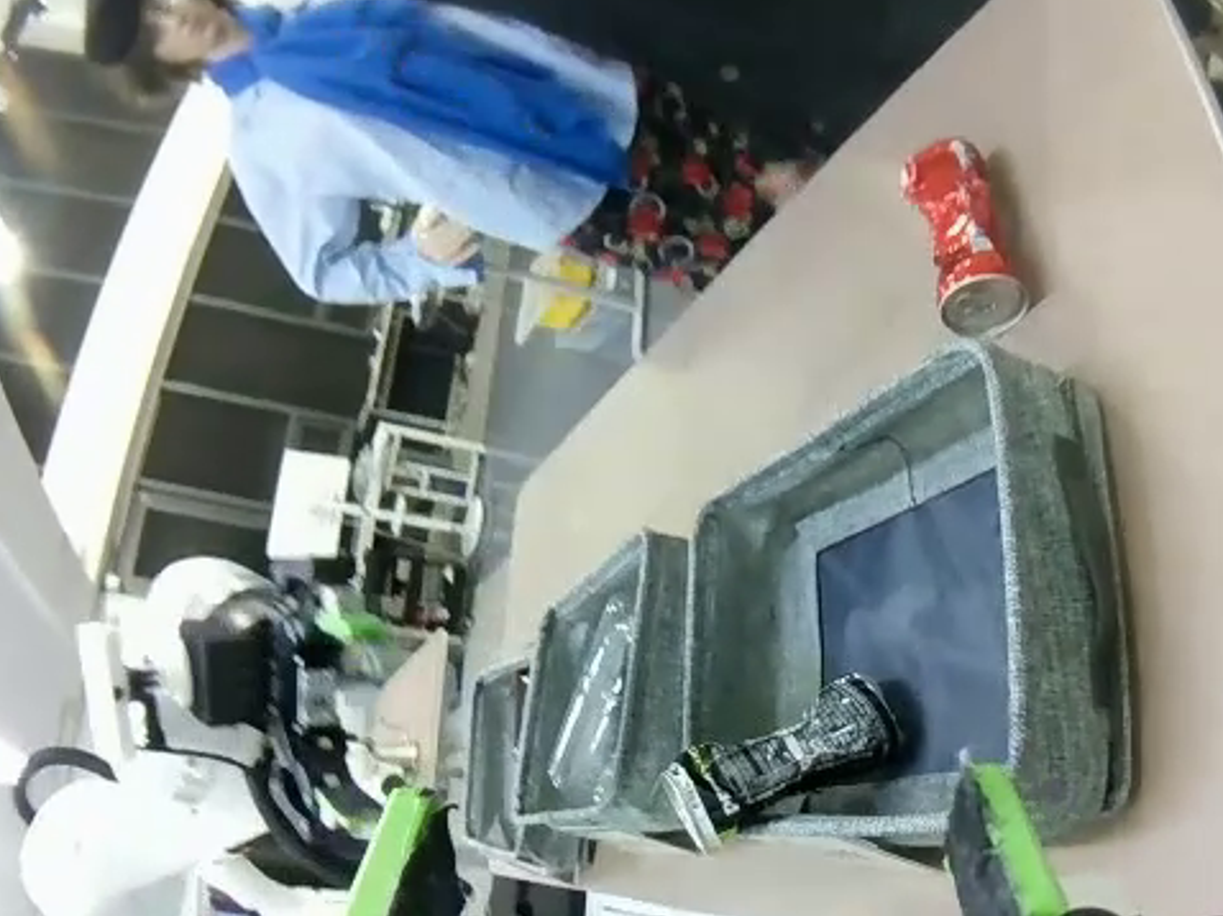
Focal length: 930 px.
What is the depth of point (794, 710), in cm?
61.5
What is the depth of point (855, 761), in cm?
49.5
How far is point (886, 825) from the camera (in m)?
0.390
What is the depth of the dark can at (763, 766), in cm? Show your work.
True span: about 13.3 cm
Endpoints: (674, 812), (888, 703)
Apparent span = sqrt((888 - 674)^2 + (812 - 703)^2) = 240 px
Depth = focal length * true span / apparent span = 930 * 13.3 / 240 = 51.5 cm
